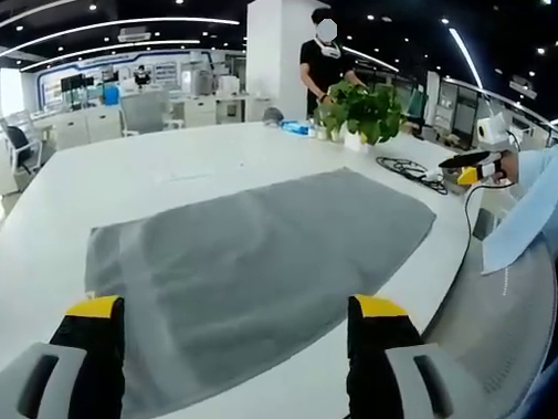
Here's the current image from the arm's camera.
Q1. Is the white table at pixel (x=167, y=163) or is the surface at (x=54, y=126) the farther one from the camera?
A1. the surface at (x=54, y=126)

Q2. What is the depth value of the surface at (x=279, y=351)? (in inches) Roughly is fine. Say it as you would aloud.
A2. nine inches

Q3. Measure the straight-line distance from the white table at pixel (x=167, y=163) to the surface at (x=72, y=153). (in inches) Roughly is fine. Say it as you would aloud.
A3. twenty-one inches

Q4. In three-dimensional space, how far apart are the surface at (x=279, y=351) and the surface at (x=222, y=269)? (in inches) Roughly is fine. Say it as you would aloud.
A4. six inches

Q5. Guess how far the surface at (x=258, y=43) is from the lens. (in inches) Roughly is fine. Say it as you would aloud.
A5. one hundred twenty-eight inches

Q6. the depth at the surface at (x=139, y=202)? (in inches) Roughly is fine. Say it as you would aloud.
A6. seventeen inches

